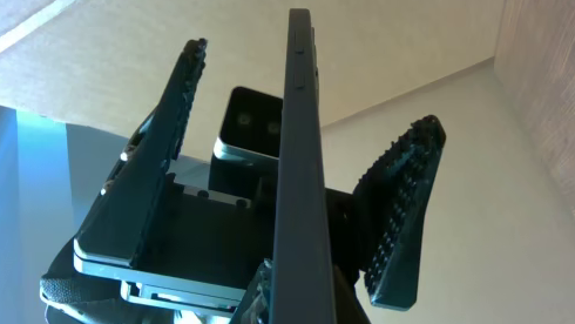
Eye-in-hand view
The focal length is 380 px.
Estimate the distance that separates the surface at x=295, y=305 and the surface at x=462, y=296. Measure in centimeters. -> Looks like 99.0 centimetres.
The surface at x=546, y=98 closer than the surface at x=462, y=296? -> yes
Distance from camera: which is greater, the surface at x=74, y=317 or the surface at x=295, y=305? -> I'd go with the surface at x=74, y=317.
